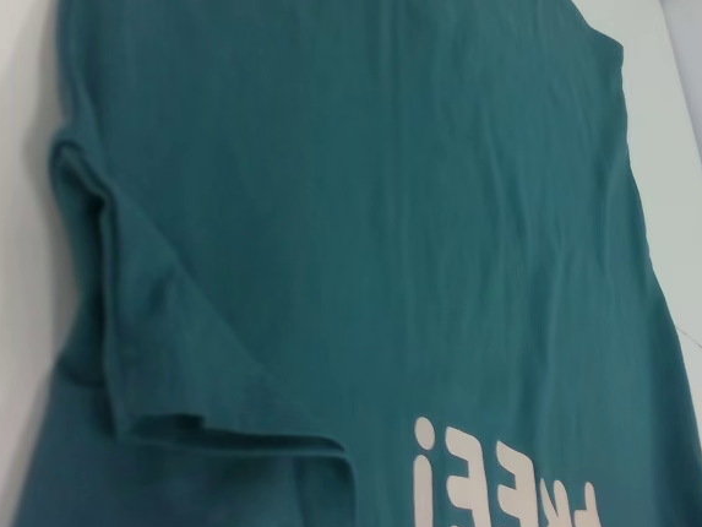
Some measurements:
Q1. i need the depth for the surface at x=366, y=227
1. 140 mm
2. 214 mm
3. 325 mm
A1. 3

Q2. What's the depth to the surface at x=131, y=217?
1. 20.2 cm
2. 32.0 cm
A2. 1

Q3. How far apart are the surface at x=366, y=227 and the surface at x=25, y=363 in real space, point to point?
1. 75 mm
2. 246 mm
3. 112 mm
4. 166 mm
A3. 4

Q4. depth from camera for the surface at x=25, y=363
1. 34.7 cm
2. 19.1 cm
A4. 2

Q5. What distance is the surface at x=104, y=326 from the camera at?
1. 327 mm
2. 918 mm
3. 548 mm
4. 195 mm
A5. 4

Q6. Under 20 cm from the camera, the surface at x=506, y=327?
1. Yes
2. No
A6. 2

